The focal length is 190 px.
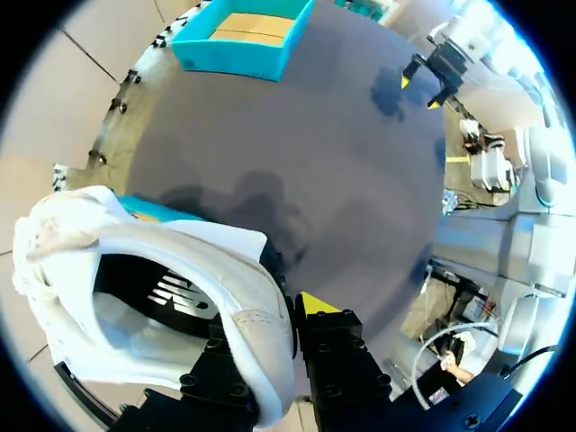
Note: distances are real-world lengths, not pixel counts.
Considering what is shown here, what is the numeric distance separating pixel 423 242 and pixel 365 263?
9.41 inches

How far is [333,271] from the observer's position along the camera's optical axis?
0.47 meters

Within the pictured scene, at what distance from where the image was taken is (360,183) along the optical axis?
0.47 m

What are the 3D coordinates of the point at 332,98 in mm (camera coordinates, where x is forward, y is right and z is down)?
(440, 128, -339)

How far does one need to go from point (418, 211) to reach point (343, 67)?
0.51 metres

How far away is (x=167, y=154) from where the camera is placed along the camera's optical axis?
400 mm

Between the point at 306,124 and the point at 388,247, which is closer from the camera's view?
the point at 306,124

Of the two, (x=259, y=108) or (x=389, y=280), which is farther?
(x=389, y=280)

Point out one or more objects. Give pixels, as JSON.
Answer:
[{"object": "shoe", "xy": [153, 288]}]

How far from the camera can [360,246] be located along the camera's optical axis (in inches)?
18.79

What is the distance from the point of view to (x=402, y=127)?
1.549 feet

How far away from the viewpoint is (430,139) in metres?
0.49

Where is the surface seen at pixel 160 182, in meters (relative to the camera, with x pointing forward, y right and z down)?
(0.403, -0.321, -0.098)

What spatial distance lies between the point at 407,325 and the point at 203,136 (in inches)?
86.26

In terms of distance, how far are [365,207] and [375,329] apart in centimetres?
41.2

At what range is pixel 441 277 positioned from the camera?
1.08 m

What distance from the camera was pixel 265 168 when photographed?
0.43 m
